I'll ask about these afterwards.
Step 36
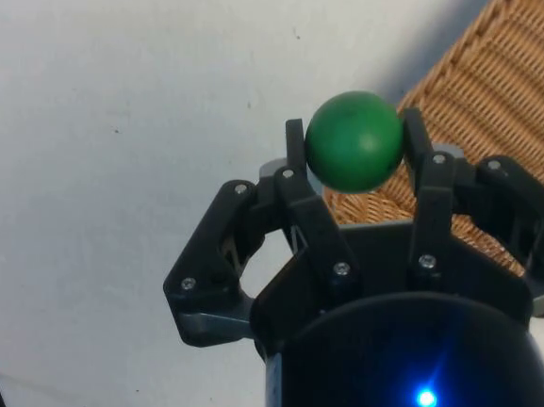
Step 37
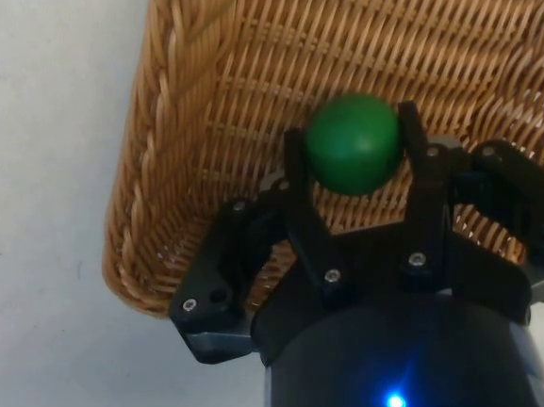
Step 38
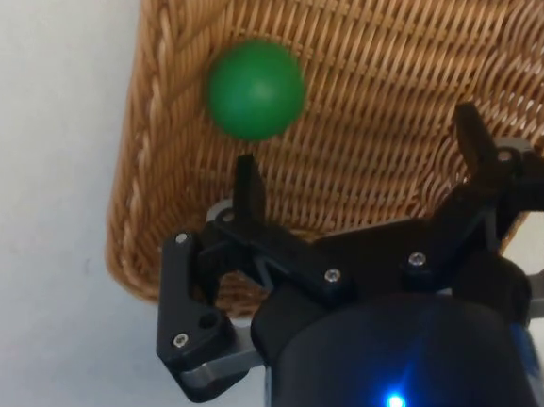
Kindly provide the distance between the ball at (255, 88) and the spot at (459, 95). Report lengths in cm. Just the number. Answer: 11.7
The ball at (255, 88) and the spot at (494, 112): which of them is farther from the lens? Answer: spot at (494, 112)
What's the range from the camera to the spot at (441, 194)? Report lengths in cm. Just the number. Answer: 32.2
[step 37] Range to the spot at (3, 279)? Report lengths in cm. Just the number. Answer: 33.8
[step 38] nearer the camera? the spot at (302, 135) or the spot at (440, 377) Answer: spot at (440, 377)
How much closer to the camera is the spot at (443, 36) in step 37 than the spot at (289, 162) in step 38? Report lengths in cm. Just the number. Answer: 4.6
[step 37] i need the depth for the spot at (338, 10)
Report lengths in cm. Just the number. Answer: 25.1
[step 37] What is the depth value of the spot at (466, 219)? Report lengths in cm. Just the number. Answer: 31.0
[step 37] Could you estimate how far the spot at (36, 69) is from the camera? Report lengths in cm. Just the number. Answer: 26.5
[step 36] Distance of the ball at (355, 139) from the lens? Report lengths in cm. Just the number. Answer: 19.7
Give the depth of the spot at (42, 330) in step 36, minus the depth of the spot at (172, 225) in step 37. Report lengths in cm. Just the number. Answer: 32.5
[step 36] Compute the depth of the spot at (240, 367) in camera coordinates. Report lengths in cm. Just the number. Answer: 64.6
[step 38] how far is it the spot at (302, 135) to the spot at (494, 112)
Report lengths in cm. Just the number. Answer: 9.7
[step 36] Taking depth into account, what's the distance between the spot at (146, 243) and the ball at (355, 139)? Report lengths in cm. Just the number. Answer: 39.2
